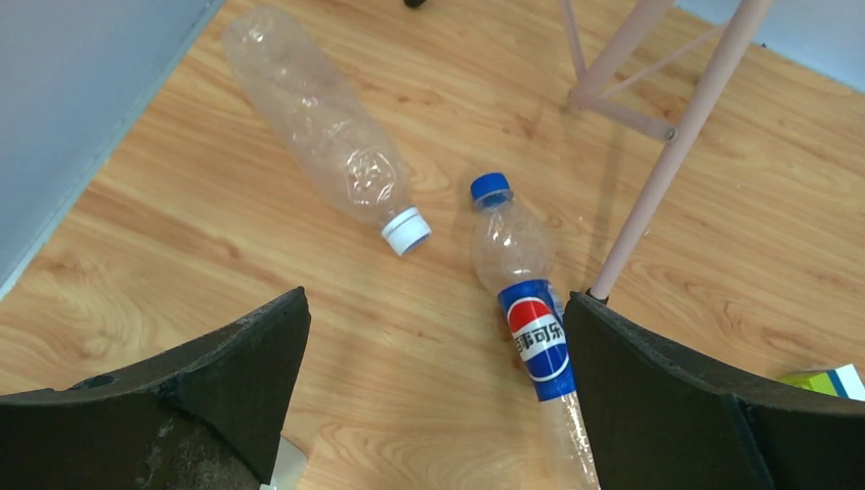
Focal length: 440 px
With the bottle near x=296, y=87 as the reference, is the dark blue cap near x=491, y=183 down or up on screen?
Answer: down
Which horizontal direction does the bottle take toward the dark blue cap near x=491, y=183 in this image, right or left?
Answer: right
